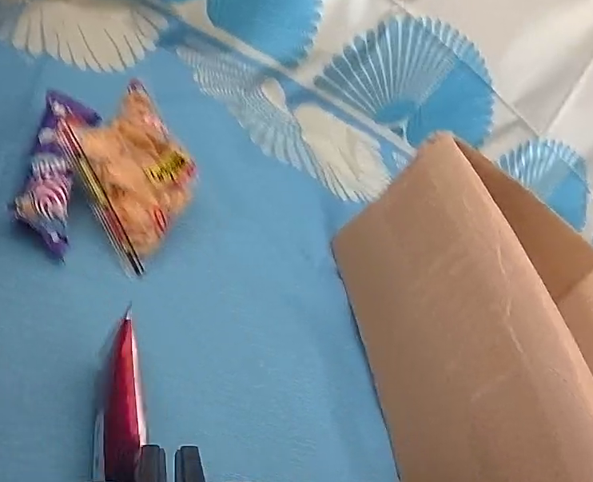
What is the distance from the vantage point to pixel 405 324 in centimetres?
37.4

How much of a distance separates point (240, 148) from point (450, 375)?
9.91 inches

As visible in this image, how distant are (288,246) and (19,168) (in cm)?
19.5

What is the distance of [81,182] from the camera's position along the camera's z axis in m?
0.294

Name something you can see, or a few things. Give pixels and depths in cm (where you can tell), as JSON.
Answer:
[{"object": "brown cardboard box", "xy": [510, 342], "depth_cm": 30.4}, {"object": "orange cracker bag", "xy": [138, 174], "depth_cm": 31.4}, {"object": "flat red-and-silver snack packet", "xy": [122, 398]}, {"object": "purple wrapper", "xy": [50, 174], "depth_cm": 28.2}]

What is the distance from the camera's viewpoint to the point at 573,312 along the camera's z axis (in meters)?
0.565

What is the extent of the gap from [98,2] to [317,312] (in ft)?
1.093

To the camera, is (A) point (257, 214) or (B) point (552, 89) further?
(B) point (552, 89)

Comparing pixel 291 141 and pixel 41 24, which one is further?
pixel 291 141

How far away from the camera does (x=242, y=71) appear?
579 millimetres

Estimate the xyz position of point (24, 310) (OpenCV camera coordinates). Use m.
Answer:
(-0.119, 0.029, 0.241)

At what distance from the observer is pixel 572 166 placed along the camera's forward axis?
84.4 cm

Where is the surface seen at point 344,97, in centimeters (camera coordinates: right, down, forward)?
(5.6, -15.9, 64.8)

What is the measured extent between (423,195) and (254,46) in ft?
0.883

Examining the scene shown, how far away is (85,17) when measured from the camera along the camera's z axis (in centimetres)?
46.5

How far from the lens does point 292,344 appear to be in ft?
1.143

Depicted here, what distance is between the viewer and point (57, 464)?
19.9cm
